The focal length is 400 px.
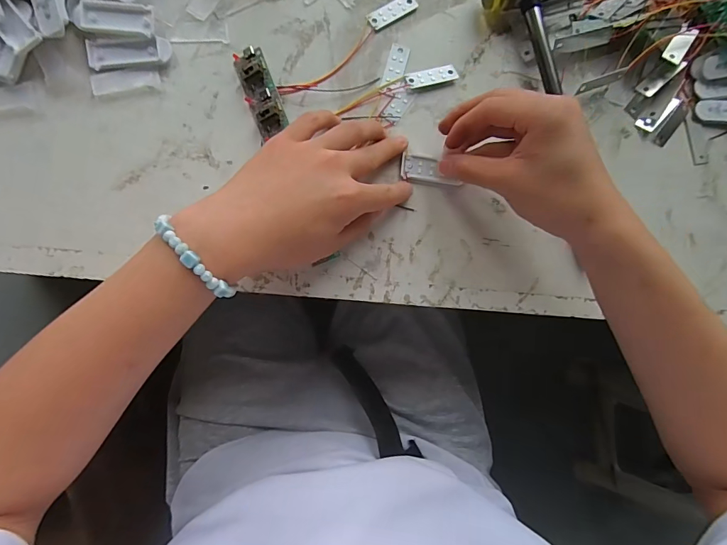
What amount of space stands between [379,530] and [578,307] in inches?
9.61

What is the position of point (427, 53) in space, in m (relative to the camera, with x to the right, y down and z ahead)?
(0.055, -0.187, 0.339)

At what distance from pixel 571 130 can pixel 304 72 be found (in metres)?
0.206

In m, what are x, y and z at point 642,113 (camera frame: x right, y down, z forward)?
(0.259, -0.147, 0.369)

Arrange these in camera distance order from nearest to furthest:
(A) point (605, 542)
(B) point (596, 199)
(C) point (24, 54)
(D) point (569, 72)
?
(B) point (596, 199)
(C) point (24, 54)
(D) point (569, 72)
(A) point (605, 542)

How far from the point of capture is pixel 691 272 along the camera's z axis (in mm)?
370

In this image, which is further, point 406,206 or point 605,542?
point 605,542

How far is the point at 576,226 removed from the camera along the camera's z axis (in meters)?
0.258

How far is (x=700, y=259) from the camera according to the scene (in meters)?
0.370

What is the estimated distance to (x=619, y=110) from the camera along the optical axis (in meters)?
0.366

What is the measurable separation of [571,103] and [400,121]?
0.131 meters

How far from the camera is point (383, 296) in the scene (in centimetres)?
32.0

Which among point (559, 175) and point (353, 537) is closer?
point (559, 175)

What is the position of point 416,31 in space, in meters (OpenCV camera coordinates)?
(0.045, -0.206, 0.339)

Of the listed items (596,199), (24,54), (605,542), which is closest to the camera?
(596,199)

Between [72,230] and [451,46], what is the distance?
0.335m

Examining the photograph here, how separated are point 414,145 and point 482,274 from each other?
12.2 centimetres

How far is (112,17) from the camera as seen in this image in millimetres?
289

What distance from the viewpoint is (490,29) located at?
0.352m

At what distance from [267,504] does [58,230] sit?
0.873ft

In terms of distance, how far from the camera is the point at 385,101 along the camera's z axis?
330 millimetres

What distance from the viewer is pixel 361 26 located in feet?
1.089
